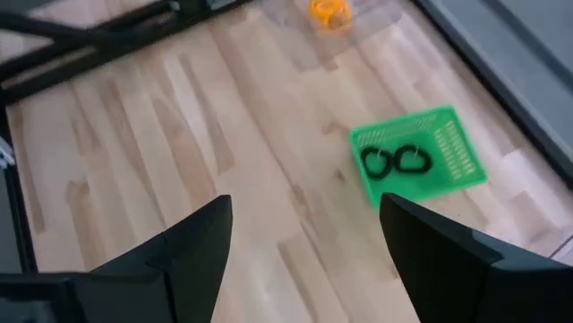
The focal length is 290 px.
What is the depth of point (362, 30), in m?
0.513
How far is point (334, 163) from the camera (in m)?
0.439
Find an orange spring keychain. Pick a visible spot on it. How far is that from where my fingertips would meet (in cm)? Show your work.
Where the fingertips would meet: at (313, 210), depth: about 10.9 cm
Orange spring keychain: at (325, 14), depth: about 51.7 cm
Forward = object depth - fingertip depth = 51.7 - 10.9 = 40.8 cm
Right of the fingertips: about 6.1 cm
Down from the fingertips: about -27.8 cm
Total distance = sqrt(forward^2 + right^2 + down^2) = sqrt(40.8^2 + 6.1^2 + (-27.8)^2) = 49.7 cm
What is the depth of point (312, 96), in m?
0.476
